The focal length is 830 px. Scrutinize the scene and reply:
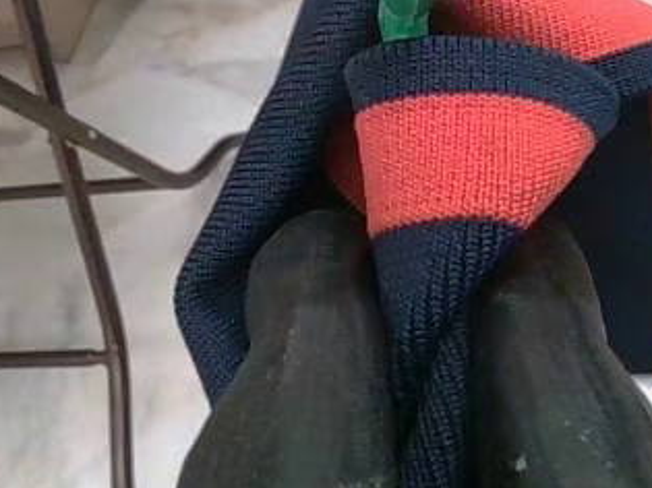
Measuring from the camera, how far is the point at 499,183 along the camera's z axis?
71mm

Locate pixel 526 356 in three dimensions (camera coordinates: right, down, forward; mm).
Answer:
(16, 9, 66)

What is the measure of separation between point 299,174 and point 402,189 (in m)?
0.020

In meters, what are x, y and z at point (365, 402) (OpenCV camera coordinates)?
(0.003, 0.012, 0.063)

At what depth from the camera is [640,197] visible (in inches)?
3.98

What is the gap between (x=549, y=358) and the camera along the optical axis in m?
0.066

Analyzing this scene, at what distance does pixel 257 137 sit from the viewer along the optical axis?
3.70 inches

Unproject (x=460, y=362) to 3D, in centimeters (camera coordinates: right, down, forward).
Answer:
(1.1, 1.0, 7.0)

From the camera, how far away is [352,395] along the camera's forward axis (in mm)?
63

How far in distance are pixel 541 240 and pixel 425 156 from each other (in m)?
0.015

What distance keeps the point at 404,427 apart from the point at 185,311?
4.5cm

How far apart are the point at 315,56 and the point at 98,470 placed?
0.891 m

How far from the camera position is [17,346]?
1020 millimetres

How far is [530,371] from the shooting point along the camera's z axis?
0.214ft

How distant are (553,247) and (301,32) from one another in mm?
38

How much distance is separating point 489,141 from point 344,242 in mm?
18

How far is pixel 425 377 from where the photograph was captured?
0.070 m

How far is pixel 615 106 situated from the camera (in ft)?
0.255

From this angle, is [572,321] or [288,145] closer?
[572,321]
